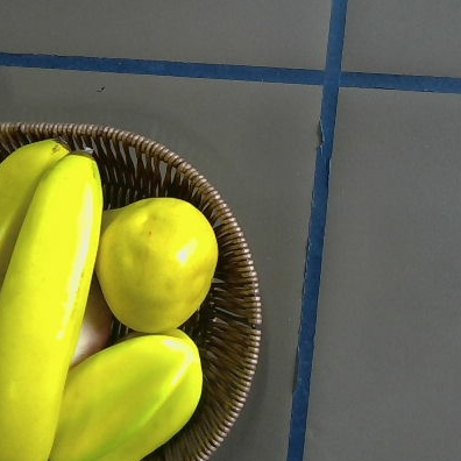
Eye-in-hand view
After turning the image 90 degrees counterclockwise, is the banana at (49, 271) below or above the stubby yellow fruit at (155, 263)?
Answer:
below
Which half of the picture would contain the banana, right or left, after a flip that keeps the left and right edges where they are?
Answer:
left
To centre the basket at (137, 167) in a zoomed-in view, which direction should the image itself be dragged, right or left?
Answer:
right
